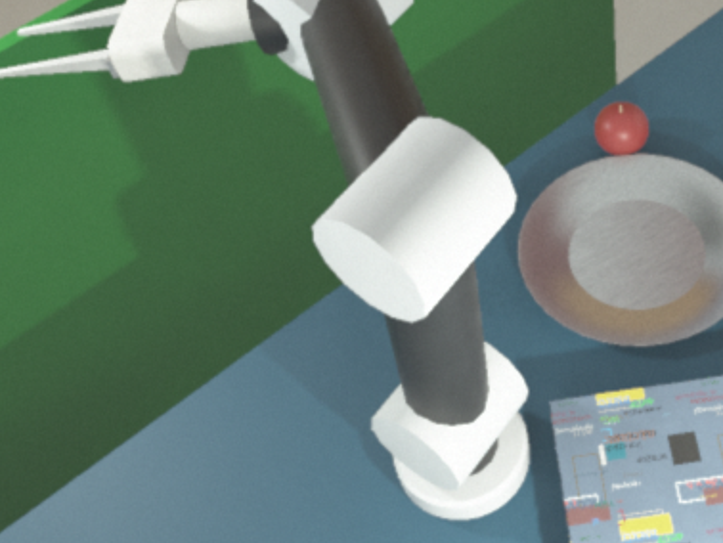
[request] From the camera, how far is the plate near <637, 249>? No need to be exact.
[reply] 1.3 metres
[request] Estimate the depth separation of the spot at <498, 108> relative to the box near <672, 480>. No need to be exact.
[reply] 0.8 metres
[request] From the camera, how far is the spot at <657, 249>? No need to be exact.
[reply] 1.3 metres
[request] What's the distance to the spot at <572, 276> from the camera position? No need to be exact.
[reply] 1.3 metres
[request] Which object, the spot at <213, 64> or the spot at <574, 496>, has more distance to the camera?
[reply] the spot at <213, 64>
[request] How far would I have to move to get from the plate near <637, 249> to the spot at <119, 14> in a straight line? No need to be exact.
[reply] 0.6 metres
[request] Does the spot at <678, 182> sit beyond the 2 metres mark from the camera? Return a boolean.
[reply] false
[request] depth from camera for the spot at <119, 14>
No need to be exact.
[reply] 1.2 metres
